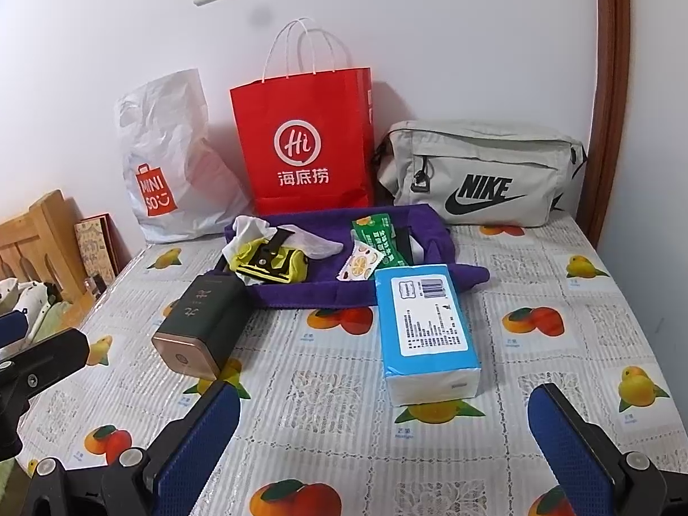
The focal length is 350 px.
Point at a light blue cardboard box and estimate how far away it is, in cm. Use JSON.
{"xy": [429, 353], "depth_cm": 31.6}
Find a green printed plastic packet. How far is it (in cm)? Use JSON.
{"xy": [375, 228], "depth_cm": 50.1}
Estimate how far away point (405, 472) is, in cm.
27.9
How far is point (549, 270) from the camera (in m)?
0.50
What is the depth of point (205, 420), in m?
0.09
